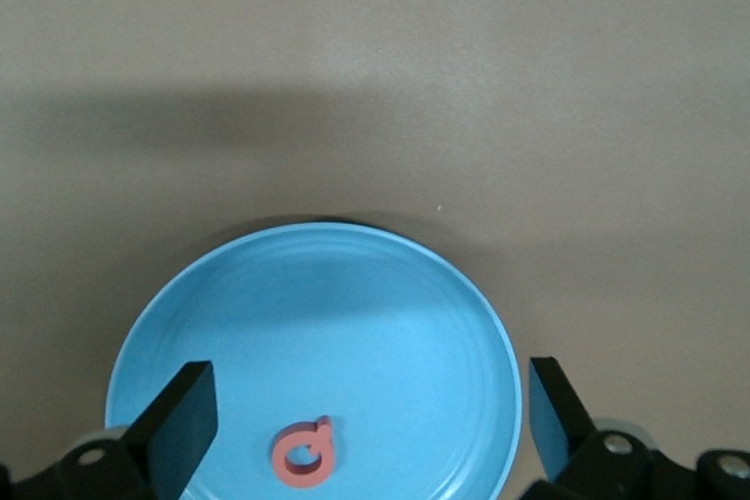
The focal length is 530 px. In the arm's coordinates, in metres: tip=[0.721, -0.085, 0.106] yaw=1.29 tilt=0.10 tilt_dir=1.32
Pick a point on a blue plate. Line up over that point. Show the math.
Blue plate: pixel (342, 322)
Spot straight below the gripper: (364, 271)
Error right in the picture ≈ -0.011 m
Error up in the picture ≈ -0.027 m
Picture right, in the arm's axes = (cos(yaw), sin(yaw)) = (cos(1.29), sin(1.29)) = (0.277, 0.961)
Picture up, in the arm's axes = (-sin(yaw), cos(yaw)) = (-0.961, 0.277)
Move = error right × picture right + error up × picture up = -0.011 × (0.277, 0.961) + (-0.027) × (-0.961, 0.277) = (0.023, -0.018) m
New position = tip + move = (0.721, -0.085) + (0.023, -0.018) = (0.744, -0.103) m
Distance to move = √(0.023² + (-0.018)²) = 0.029 m
Lined up to begin with (within 0.02 m)? 0.029 ≥ 0.02, so no
